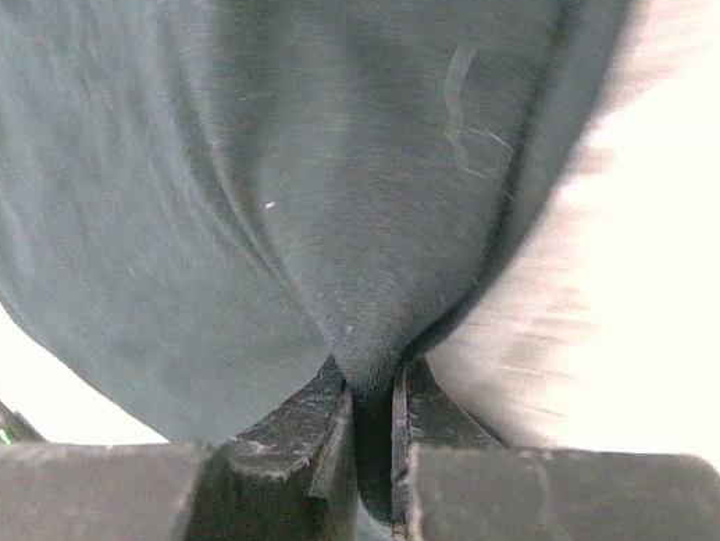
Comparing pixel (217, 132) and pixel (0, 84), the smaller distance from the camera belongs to pixel (217, 132).
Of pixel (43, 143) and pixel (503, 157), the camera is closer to pixel (503, 157).
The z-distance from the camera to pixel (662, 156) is ten centimetres.
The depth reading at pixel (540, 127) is eleven centimetres.
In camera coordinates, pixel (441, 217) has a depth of thirteen centimetres.
